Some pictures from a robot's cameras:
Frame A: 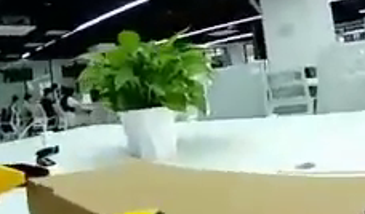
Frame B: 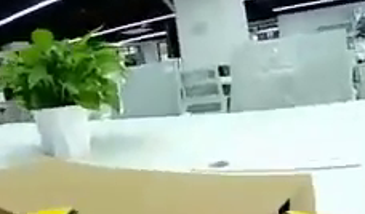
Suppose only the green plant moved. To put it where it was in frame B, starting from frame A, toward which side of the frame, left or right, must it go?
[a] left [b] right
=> [a] left
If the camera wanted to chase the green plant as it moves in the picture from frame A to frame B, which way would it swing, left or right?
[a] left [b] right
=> [a] left
